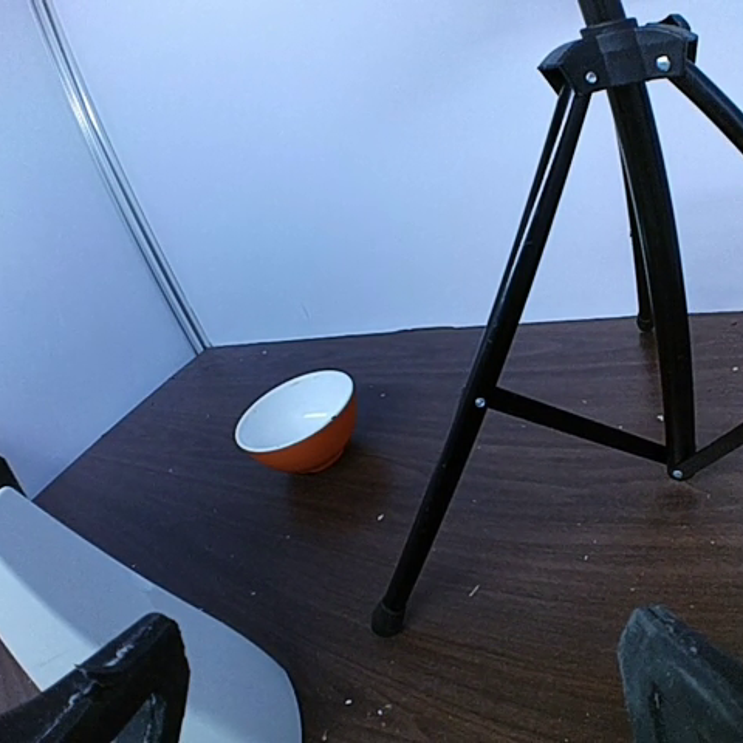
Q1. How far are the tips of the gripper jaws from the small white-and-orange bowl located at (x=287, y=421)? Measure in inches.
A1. 16.7 in.

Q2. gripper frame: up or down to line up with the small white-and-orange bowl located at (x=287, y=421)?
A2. Down.

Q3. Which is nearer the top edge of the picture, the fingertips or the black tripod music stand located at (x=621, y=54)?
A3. The black tripod music stand located at (x=621, y=54).

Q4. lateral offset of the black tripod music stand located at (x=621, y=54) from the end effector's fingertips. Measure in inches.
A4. Right by 3.5 in.

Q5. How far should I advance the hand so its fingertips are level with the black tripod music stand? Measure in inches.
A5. 5.7 in.

